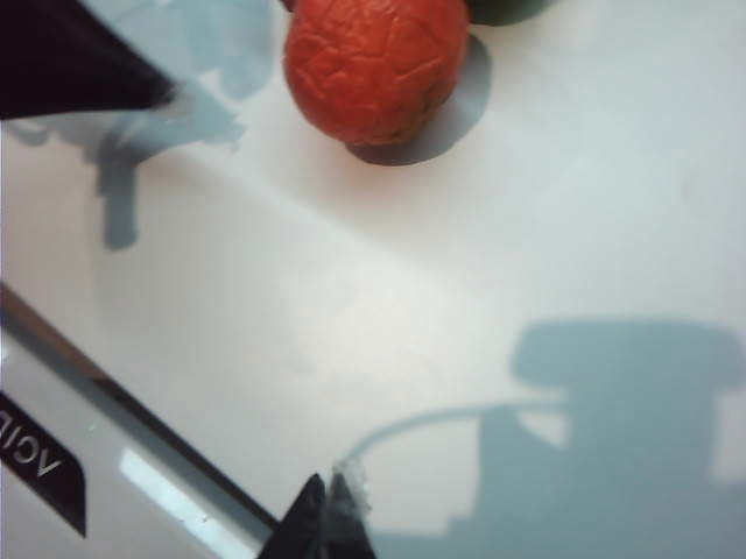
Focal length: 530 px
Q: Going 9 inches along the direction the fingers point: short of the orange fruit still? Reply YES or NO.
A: NO
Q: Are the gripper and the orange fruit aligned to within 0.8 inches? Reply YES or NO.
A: NO
